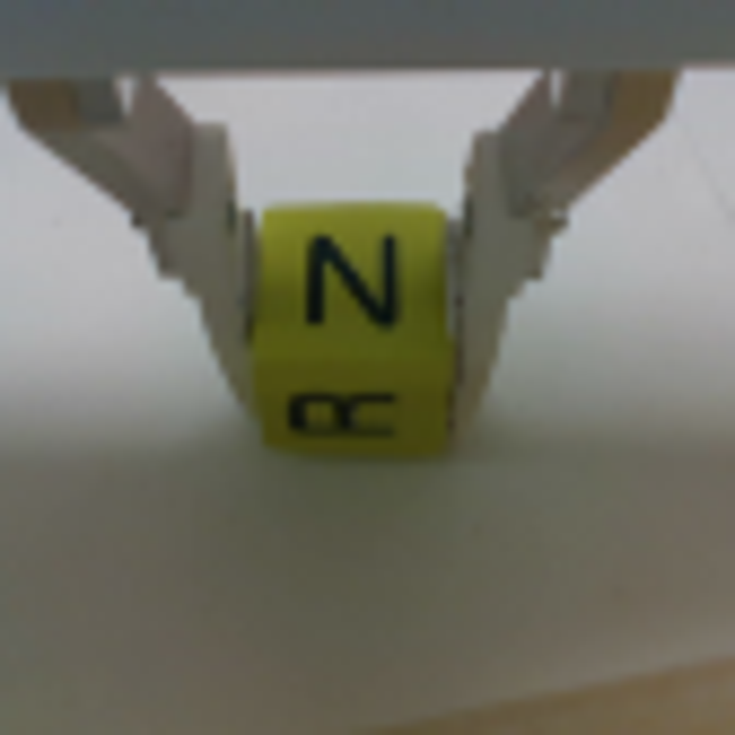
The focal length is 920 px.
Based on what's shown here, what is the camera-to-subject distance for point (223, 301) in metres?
0.159

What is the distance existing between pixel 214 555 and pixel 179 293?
0.203ft

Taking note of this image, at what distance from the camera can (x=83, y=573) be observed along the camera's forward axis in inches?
6.67

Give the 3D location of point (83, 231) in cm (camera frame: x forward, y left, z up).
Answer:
(21.2, 6.7, 3.1)

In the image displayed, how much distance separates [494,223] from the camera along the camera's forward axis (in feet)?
0.482

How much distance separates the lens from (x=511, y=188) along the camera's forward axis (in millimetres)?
144

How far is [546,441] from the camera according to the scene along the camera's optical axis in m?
0.185

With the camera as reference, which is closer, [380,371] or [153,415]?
[380,371]

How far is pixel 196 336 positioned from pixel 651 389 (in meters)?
0.096

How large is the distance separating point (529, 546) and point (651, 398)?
4.3 centimetres

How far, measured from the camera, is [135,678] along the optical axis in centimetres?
16.0

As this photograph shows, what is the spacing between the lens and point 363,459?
18.1 centimetres

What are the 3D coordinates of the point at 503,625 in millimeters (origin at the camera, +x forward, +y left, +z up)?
(165, -23, -46)

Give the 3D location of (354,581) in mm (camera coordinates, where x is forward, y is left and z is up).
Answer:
(169, 4, -39)

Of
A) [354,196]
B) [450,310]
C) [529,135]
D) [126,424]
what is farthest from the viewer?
[354,196]

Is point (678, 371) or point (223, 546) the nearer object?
point (223, 546)

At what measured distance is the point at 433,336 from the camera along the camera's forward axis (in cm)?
15.4

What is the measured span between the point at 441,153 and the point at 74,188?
88mm

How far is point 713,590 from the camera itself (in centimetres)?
16.9

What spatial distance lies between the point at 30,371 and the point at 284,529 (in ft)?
0.211

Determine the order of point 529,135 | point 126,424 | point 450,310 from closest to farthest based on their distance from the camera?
point 529,135, point 450,310, point 126,424

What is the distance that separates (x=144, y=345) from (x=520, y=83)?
11.8 centimetres

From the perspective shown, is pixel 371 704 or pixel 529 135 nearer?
pixel 529 135
